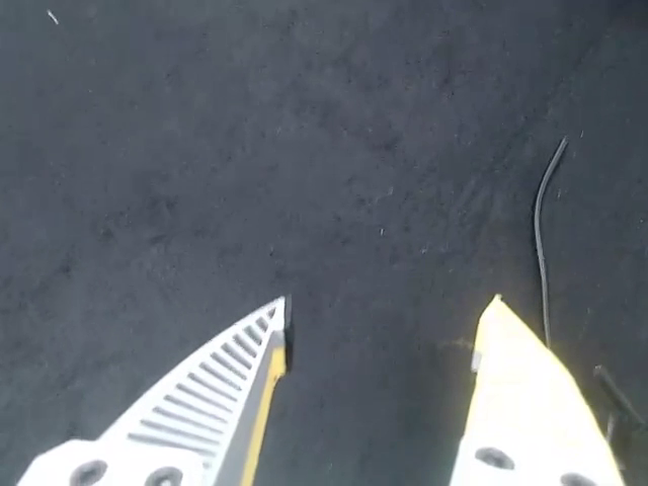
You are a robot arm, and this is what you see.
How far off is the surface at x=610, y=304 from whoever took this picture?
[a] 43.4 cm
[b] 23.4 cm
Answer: b
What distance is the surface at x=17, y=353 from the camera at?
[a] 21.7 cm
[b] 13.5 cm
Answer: a
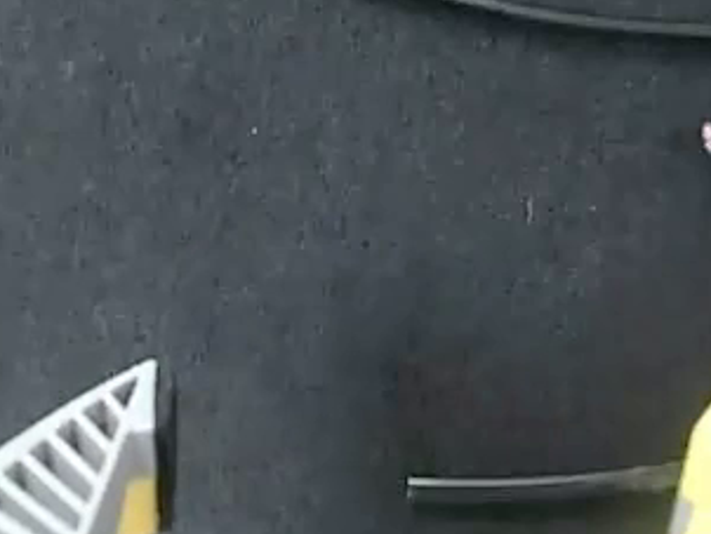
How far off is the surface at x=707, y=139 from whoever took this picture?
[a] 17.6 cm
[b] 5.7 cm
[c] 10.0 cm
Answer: a
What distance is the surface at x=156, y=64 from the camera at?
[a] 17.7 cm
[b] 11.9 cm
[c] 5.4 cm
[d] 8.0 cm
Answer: a
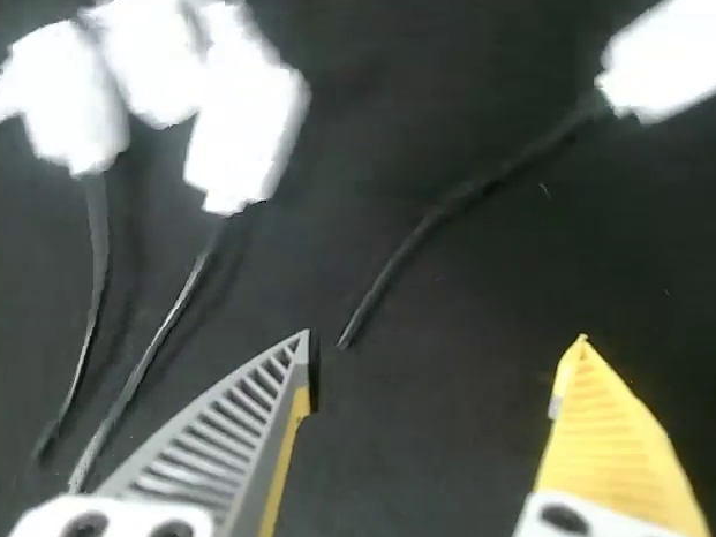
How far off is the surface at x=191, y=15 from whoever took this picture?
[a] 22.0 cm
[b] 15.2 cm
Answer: a
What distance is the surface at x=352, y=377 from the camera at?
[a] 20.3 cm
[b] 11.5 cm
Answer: a
